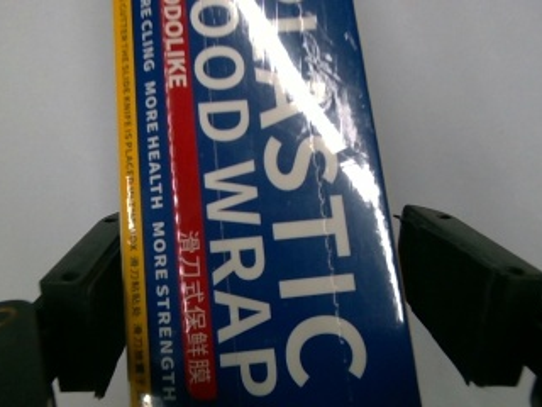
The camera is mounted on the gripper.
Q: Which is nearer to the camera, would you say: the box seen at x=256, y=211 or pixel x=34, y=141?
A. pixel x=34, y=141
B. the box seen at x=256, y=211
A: B
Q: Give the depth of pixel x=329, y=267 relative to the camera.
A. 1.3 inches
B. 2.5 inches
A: B
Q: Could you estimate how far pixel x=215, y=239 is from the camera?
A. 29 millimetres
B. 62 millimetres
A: B
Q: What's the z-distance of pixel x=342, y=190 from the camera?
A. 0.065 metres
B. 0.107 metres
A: A
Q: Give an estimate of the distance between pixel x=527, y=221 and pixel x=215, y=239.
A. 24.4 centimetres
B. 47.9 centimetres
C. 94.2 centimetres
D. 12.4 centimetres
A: D
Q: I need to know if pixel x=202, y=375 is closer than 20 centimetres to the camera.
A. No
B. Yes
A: B
